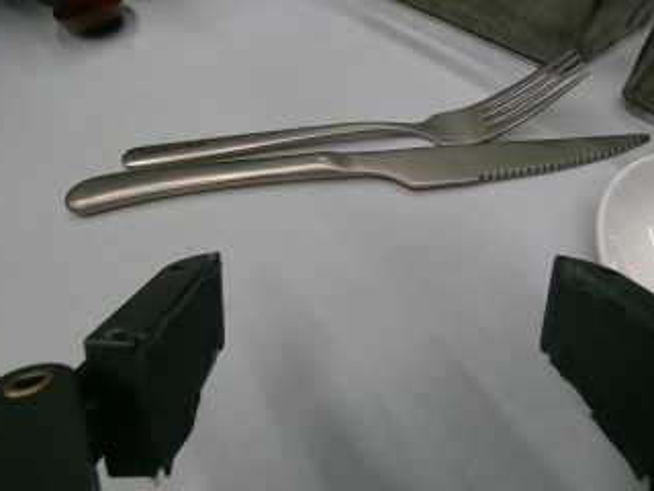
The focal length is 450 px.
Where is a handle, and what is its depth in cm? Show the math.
Position in the image: (117, 189)
Edges: (65, 199), (342, 159)
Size in pixels = sqrt((342 - 65)**2 + (199 - 159)**2) = 280 px
True size ~ 11.3 cm
Depth = focal length * true size / size in pixels = 450 * 11.3 / 280 = 18.2 cm
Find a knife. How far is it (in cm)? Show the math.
Position in the image: (428, 168)
Edges: (67, 193), (620, 152)
Size in pixels = sqrt((620 - 67)**2 + (193 - 152)**2) = 555 px
True size ~ 21.8 cm
Depth = focal length * true size / size in pixels = 450 * 21.8 / 555 = 17.7 cm
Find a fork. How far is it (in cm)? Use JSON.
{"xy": [475, 123], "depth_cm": 18.2}
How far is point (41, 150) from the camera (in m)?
0.21
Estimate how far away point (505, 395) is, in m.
0.12
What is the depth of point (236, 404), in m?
0.12
